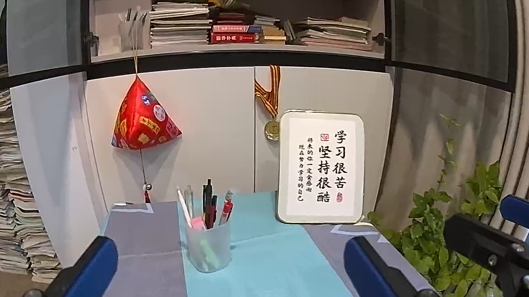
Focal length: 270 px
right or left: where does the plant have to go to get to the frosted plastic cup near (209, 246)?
left
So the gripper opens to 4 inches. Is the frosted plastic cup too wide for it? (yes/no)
no
